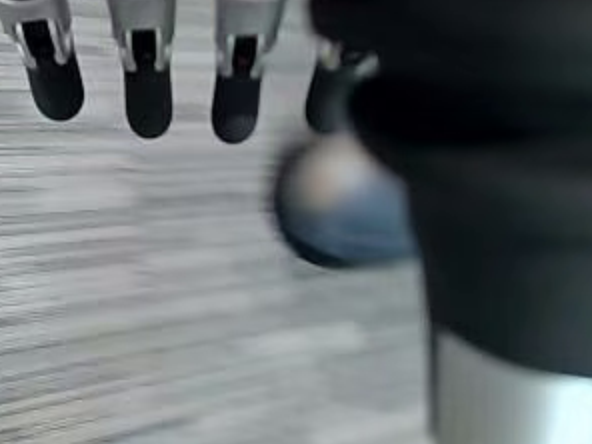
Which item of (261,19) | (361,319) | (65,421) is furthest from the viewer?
(361,319)

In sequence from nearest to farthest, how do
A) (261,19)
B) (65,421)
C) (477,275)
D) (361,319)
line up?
(477,275) → (261,19) → (65,421) → (361,319)

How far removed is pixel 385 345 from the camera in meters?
0.786

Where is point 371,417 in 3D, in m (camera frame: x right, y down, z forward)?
(0.087, 0.233, 0.756)

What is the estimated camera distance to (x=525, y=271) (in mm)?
63

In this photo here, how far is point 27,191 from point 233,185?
0.221 m

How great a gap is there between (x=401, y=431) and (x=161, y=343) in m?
0.335

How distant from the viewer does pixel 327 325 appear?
0.738m

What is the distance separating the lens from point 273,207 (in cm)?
72.0

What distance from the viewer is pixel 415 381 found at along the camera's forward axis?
80.5 centimetres

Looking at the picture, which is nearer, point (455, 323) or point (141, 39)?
point (455, 323)

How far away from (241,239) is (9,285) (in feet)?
0.810

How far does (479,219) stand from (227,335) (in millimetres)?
620

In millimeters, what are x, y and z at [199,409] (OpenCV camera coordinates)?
(-101, 192, 632)

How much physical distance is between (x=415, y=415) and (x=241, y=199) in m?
0.353

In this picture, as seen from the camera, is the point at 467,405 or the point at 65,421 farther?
the point at 65,421

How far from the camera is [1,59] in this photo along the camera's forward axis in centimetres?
57.3

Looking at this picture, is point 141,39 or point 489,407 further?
point 141,39

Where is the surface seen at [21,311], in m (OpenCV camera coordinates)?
(-0.253, 0.082, 0.553)

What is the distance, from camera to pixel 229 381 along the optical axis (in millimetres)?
656

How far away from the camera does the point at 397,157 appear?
0.067 metres

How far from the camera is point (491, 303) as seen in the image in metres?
0.067

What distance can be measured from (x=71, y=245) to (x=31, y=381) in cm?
13.0
